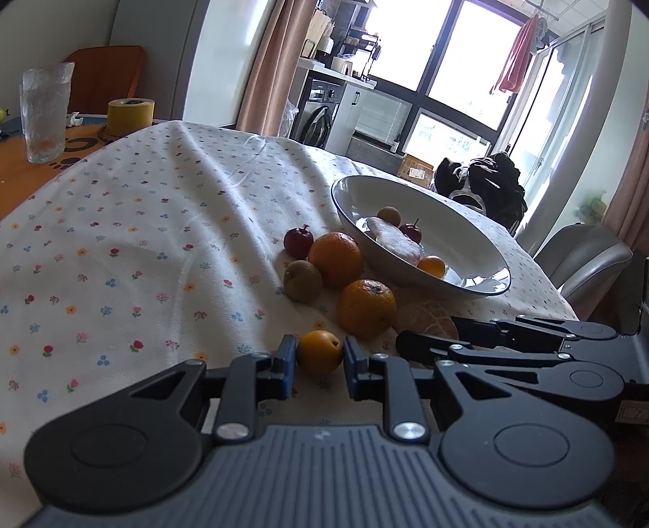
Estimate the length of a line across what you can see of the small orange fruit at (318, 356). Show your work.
Physical size ~ 2.4 cm
Endpoints: (316, 377), (322, 329)
Size in pixels = sqrt((322 - 316)**2 + (377 - 329)**2) = 48 px
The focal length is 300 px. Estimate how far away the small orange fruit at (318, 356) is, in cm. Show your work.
Depth = focal length * physical size / size in pixels = 300 * 2.4 / 48 = 15.0 cm
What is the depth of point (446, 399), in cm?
7.6
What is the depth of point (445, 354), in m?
0.154
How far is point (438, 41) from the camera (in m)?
1.962
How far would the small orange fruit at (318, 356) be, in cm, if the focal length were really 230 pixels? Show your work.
Depth = focal length * physical size / size in pixels = 230 * 2.4 / 48 = 11.5 cm
